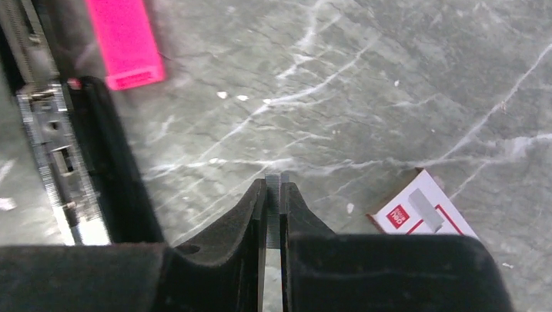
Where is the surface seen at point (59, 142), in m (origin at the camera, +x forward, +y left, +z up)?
(0.147, 0.093, 0.006)

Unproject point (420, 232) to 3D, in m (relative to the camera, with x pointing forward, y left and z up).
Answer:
(0.179, -0.079, -0.042)

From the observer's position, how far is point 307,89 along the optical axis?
182 millimetres

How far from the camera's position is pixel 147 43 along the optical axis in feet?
0.526

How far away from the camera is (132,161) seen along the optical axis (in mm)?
175

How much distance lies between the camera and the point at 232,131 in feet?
0.589

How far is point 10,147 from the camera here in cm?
17.1

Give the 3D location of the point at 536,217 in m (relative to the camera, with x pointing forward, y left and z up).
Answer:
(0.194, -0.158, -0.037)

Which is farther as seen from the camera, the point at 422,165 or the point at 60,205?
the point at 422,165

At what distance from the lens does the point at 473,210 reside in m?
0.191

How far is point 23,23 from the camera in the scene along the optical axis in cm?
14.9

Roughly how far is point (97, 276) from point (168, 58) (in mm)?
161

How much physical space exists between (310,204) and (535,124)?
0.477 ft

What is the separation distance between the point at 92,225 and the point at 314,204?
107mm

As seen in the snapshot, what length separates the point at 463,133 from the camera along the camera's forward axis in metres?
0.190

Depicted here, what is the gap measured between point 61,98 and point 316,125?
0.121 metres

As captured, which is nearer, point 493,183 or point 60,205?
point 60,205

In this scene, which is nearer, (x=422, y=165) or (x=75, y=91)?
(x=75, y=91)

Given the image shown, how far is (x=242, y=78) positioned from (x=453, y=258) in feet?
0.524

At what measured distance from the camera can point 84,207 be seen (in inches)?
5.80

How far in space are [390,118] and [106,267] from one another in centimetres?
17.6
